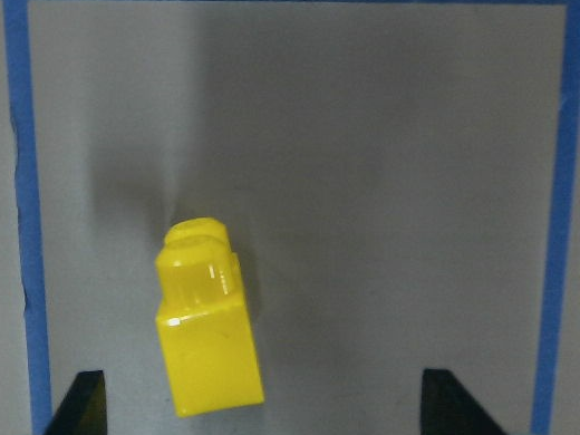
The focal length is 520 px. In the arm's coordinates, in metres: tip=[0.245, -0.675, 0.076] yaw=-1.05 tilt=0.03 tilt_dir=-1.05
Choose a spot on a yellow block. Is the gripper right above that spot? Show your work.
Yellow block: at (202, 317)
Spot straight below the gripper: (260, 351)
Gap right in the image ≈ -0.019 m
Gap up in the image ≈ 0.013 m
Image right, in the arm's axes = (cos(yaw), sin(yaw)) = (cos(-1.05), sin(-1.05)) = (0.498, -0.867)
Image up, in the arm's axes = (-sin(yaw), cos(yaw)) = (0.867, 0.498)
Move = gap right × image right + gap up × image up = -0.019 × (0.498, -0.867) + 0.013 × (0.867, 0.498) = (0.002, 0.023) m
Goal = tip + move = (0.245, -0.675) + (0.002, 0.023) = (0.247, -0.652) m
Length of the move = √(0.002² + 0.023²) = 0.023 m
Lined up (within 0.02 m)? 0.023 ≥ 0.02, so no
